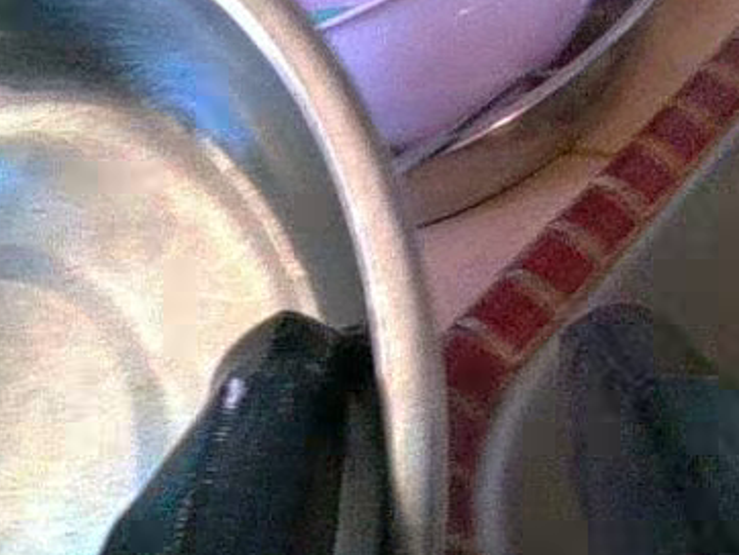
Which of point (131, 88) and point (274, 45) is the camera farther from?
[A] point (274, 45)
[B] point (131, 88)
Answer: B
Which is the more distant of point (623, 376) and point (499, 35)?
[A] point (623, 376)
[B] point (499, 35)
Answer: B
Along the viewing direction, how far away is point (531, 221)?
[A] 233 mm
[B] 340 mm
Answer: A
Which one is deeper in the image, point (707, 309) or point (433, 431)?
[A] point (433, 431)
[B] point (707, 309)
Answer: B
